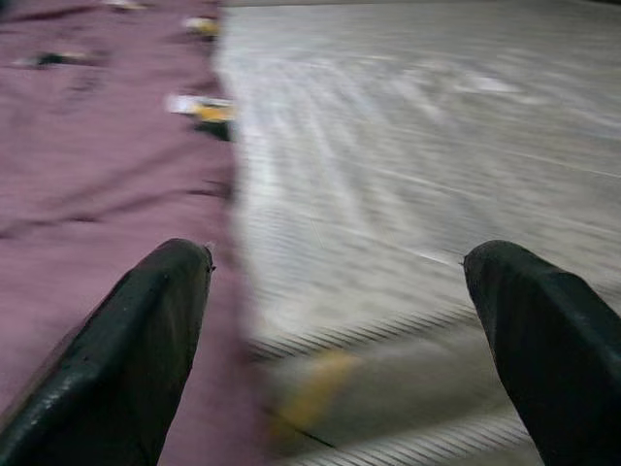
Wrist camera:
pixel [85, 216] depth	0.261 m
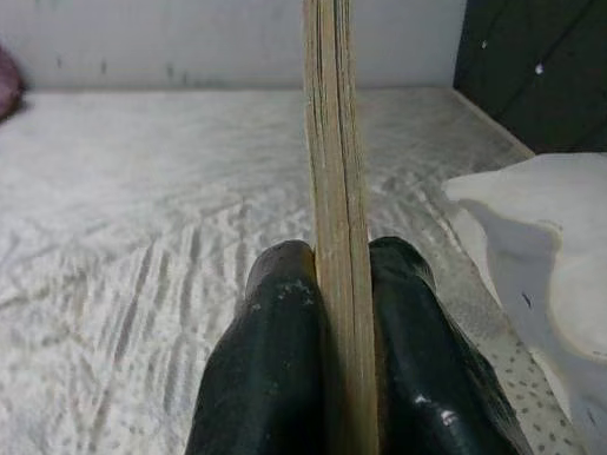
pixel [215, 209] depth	0.828 m
